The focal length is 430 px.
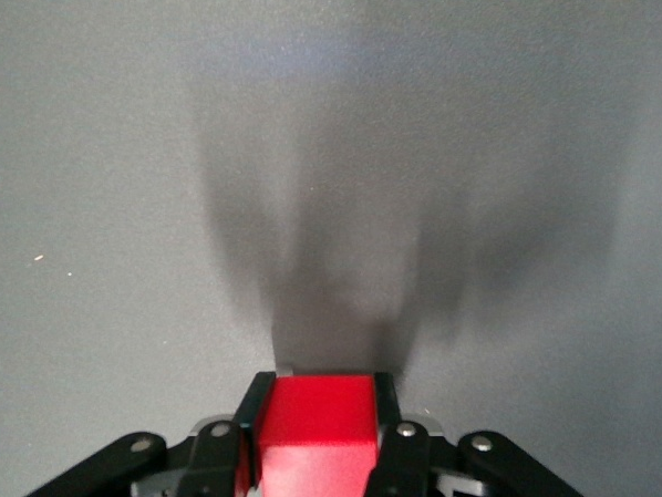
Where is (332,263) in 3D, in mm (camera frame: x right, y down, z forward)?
(1, 5, 148)

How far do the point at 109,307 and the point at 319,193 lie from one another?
90 mm

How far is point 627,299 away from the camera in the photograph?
0.143 meters

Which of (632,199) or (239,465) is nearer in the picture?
(239,465)

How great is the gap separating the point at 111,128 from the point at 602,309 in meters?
0.176

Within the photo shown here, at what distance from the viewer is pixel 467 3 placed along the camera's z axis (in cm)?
12.2

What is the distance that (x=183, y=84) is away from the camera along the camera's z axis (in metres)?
0.135

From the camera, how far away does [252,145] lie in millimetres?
139

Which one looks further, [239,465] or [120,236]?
[120,236]

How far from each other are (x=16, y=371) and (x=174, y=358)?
2.60 inches

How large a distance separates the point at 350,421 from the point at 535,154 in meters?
0.099

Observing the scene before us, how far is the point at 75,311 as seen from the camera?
161 millimetres

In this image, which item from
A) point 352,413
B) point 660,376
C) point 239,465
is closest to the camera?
point 239,465

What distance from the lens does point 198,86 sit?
134 millimetres

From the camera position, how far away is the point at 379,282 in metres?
0.148

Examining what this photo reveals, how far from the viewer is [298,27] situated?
12.7 cm

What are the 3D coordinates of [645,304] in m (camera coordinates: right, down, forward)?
(0.108, 0.019, 0.142)

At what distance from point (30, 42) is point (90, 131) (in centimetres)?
3.0

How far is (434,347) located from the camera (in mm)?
154

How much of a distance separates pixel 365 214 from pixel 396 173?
17mm

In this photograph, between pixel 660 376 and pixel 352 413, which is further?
pixel 660 376

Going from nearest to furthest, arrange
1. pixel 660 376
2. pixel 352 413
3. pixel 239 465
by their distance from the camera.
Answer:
1. pixel 239 465
2. pixel 352 413
3. pixel 660 376

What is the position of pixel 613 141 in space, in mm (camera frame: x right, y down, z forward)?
(87, -33, 129)
